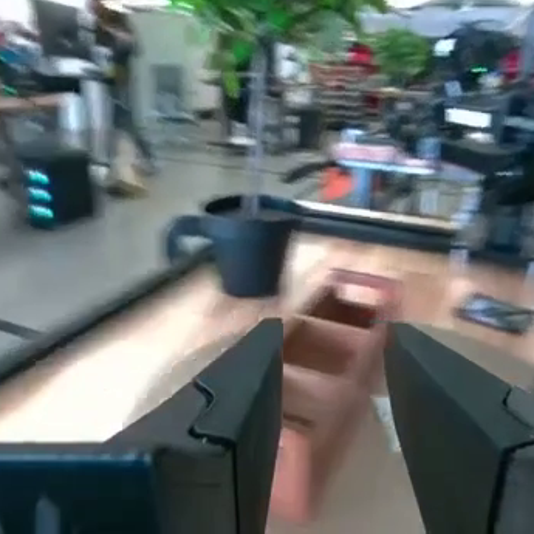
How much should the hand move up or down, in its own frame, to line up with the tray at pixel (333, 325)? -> 5.8 in down
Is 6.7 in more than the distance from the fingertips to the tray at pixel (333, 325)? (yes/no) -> no
